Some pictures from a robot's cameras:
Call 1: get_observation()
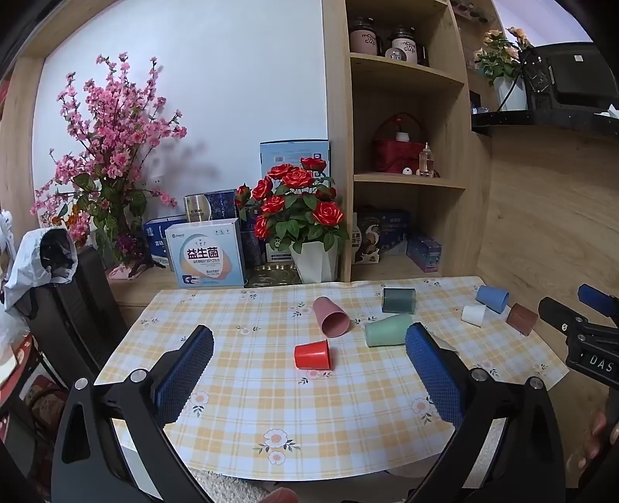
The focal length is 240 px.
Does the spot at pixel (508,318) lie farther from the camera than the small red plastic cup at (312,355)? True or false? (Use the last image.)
true
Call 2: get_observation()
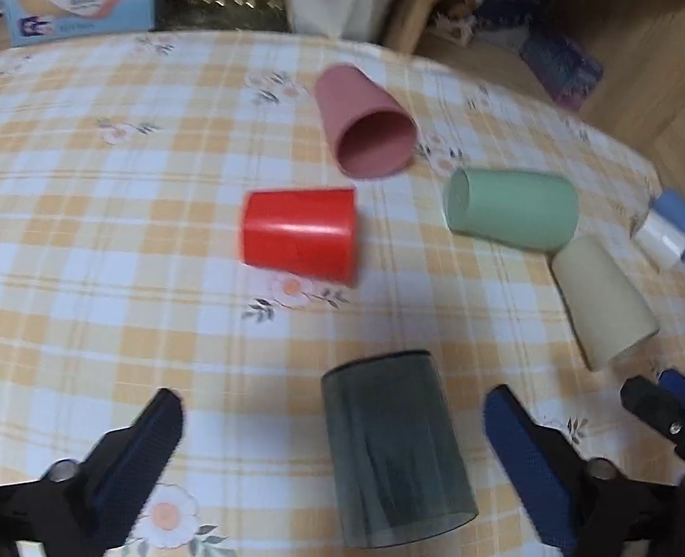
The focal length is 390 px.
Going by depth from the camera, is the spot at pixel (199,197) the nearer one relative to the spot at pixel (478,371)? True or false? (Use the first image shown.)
false
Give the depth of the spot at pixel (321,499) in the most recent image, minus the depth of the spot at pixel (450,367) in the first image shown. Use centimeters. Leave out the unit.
12.4
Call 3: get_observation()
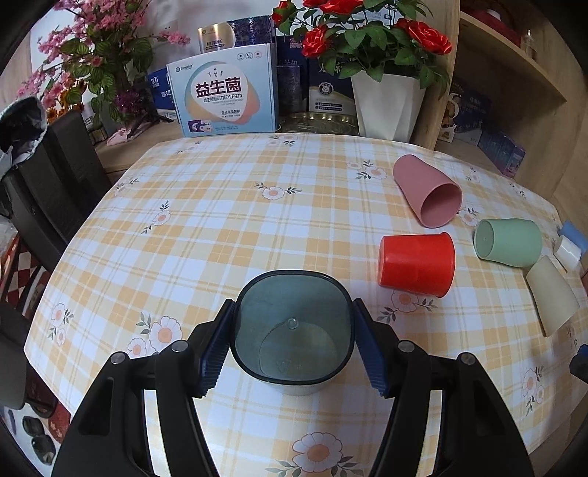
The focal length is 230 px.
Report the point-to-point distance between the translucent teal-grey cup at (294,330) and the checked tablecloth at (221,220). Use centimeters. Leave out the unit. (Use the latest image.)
21.2
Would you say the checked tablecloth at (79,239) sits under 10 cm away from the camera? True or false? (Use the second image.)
false
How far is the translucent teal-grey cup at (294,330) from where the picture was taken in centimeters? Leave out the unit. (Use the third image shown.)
10.2
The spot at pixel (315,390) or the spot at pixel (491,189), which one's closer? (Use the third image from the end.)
spot at pixel (315,390)
